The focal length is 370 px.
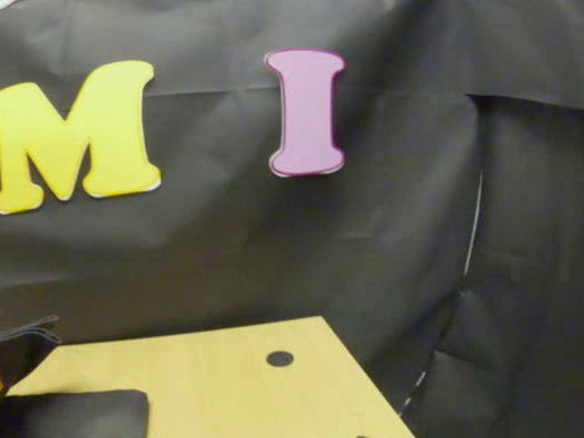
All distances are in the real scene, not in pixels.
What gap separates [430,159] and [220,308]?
63.6 centimetres

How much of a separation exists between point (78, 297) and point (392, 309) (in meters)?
0.74

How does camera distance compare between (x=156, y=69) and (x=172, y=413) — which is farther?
(x=156, y=69)

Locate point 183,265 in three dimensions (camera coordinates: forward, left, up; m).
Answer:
(0.713, 0.220, -0.103)

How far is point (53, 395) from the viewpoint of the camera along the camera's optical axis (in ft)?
1.54

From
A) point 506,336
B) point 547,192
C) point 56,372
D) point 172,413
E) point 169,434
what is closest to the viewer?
point 169,434

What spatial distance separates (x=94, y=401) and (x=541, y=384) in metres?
1.01

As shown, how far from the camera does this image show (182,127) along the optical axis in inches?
25.83

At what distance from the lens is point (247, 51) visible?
67.2 centimetres

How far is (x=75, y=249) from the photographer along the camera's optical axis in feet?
2.04

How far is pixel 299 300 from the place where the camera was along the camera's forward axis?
2.753 feet

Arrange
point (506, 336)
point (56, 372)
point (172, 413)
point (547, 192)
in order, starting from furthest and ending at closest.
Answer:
point (506, 336)
point (547, 192)
point (56, 372)
point (172, 413)

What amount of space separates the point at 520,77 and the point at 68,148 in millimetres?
975

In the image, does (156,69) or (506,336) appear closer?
(156,69)

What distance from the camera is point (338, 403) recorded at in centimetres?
51.5

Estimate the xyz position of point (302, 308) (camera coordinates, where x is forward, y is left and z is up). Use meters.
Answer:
(0.848, -0.028, -0.241)

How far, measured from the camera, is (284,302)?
830 mm

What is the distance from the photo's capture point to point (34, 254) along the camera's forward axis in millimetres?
597

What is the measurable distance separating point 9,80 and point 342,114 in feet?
2.29

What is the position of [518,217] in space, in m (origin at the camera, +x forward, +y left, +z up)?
(0.765, -0.548, 0.037)

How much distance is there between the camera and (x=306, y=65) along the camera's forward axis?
706 millimetres

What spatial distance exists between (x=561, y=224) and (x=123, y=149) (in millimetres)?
931

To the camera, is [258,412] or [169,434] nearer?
[169,434]
